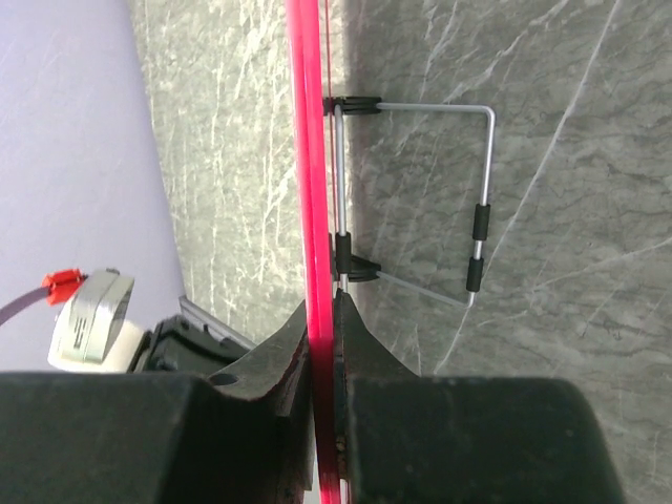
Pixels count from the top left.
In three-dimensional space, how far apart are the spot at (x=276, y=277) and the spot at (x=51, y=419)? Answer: Straight line: 0.52 m.
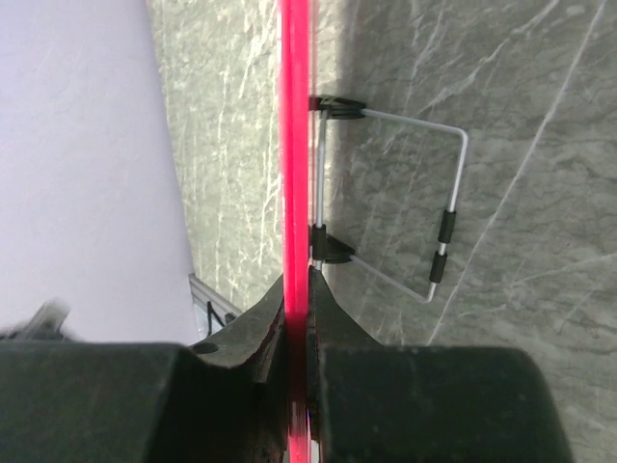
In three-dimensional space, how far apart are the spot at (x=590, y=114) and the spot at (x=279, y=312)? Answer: Straight line: 0.22 m.
